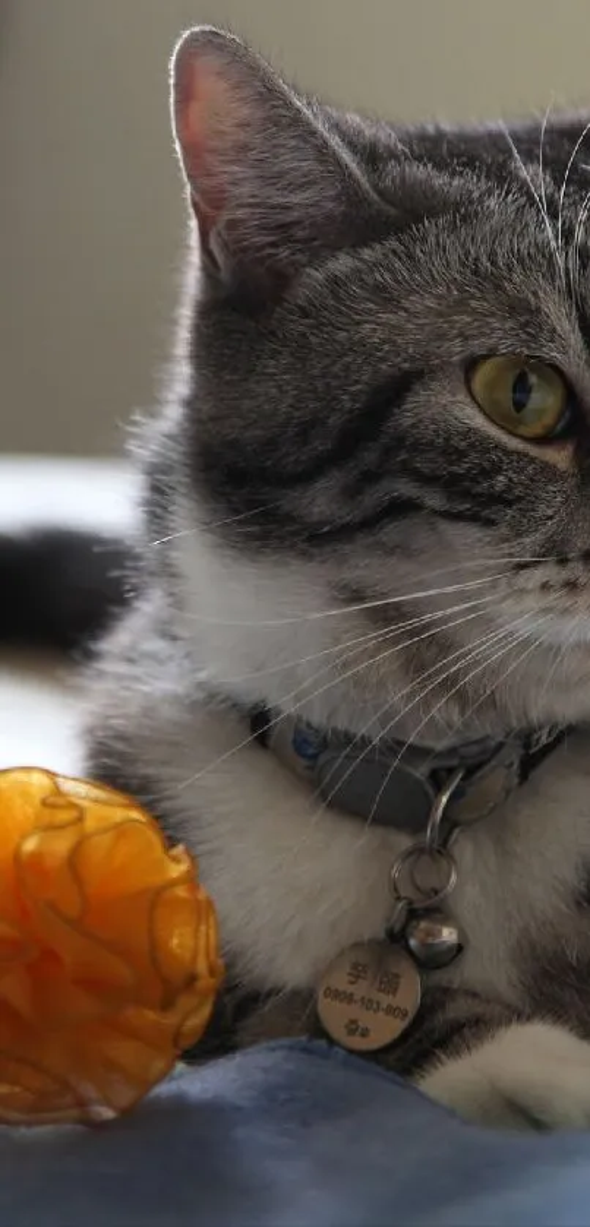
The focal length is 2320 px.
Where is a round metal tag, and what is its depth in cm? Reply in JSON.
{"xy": [368, 996], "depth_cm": 47.8}
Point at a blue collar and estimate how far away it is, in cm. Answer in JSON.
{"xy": [403, 771], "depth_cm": 50.0}
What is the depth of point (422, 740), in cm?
50.1
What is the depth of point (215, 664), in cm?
52.2
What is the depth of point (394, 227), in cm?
49.9
